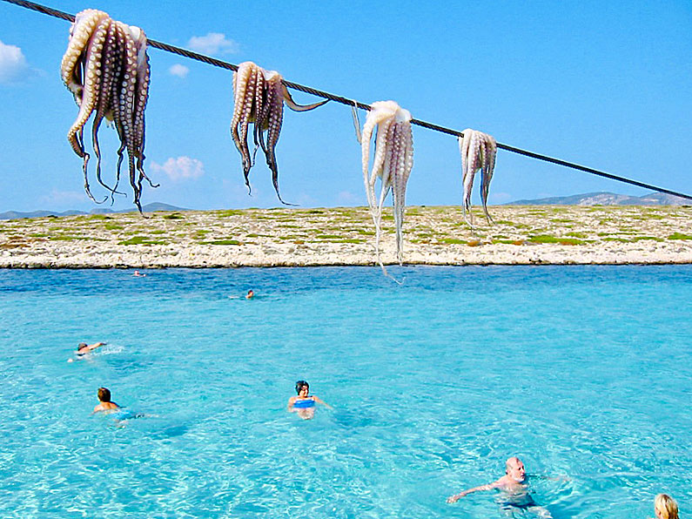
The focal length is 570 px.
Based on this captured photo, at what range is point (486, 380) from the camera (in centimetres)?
1878

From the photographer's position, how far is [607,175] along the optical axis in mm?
5564

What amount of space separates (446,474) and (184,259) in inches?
1438

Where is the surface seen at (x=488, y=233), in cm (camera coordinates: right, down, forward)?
(1303, -234, 5257)

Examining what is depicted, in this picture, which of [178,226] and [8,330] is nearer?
[8,330]

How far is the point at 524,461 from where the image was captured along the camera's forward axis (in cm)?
1270

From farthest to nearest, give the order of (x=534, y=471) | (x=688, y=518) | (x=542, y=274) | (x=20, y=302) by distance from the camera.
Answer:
1. (x=542, y=274)
2. (x=20, y=302)
3. (x=534, y=471)
4. (x=688, y=518)

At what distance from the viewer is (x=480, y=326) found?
2670 cm

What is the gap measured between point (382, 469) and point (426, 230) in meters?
42.9

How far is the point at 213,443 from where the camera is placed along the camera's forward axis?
13.9 metres

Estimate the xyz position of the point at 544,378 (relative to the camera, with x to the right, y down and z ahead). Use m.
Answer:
(6.56, 3.93, 19.05)

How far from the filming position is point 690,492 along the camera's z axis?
11.3 meters

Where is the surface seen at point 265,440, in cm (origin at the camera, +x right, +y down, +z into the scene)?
(-197, 445, 1413)

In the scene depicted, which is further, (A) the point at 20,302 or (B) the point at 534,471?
(A) the point at 20,302

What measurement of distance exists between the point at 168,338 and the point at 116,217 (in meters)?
44.6

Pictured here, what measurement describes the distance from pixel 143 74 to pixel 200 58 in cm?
56

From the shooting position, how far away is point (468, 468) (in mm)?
12331

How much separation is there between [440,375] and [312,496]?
897cm

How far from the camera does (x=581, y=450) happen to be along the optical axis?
1327 cm

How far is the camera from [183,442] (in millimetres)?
13946

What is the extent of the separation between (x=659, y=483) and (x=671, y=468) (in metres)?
0.92

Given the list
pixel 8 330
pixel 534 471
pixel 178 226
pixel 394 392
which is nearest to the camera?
pixel 534 471

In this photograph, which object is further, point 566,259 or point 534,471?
point 566,259
